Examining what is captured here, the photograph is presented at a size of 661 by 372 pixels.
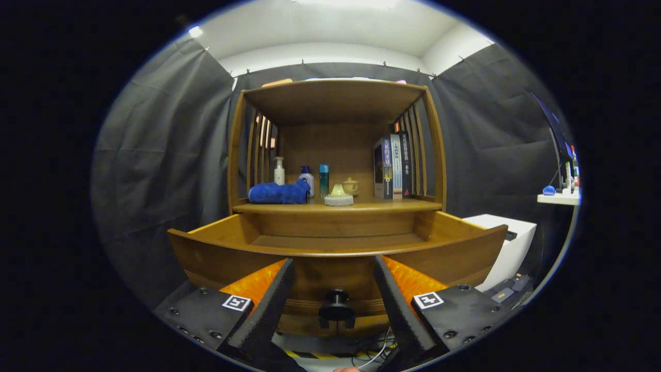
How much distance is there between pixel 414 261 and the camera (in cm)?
15.2

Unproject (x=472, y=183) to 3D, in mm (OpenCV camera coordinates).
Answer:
(1156, -89, 1071)

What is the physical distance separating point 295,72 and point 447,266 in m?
1.748

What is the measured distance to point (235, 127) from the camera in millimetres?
376

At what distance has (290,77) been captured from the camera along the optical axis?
3.711 ft

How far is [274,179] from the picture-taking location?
2.190 feet

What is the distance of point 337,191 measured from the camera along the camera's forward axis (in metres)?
0.447

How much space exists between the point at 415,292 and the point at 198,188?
1174 mm

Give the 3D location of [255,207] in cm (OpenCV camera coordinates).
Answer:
(-20.5, 4.4, 39.9)

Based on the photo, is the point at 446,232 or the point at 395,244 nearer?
the point at 446,232

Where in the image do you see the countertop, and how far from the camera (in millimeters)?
(393, 205), 416 millimeters

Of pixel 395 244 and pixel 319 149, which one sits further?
pixel 319 149

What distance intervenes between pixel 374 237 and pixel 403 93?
529 mm

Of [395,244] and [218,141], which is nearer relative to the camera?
[395,244]

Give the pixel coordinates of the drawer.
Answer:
(338,248)

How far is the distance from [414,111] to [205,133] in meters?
1.264

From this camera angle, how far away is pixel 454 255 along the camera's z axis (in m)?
0.151

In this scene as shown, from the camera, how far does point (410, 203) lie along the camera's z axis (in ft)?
1.468

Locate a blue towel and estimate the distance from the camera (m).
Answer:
(279, 192), 0.455 m

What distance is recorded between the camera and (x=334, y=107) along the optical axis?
1.805 feet
